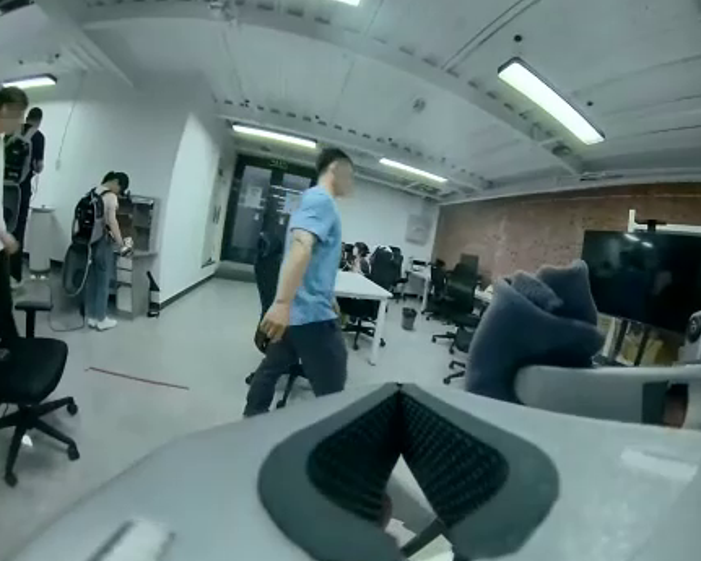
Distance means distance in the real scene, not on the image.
Prompt: Tell me the distance between point (244,308) and point (207,230).
Response: 1.8 m

Prompt: Which is closer to the camera if you compare point (314,257) and point (505,247)?
Response: point (314,257)

Prompt: How far is point (592,137) from me, looking through this camera?
Response: 1.3 m

Prompt: Tell me if point (451,202) is beyond 7 m from the camera. (yes/no)
Response: no

Prompt: From where this photo was taken, how far away is point (207,230)?
Response: 4.2 m

Prompt: camera to point (244,308) distance pls
Response: 3.4 m

Prompt: Give me the range from the camera to point (439,173).
Response: 3.8 m

Prompt: Point (592,137) is how far from point (505,247)?
Response: 2.5 m

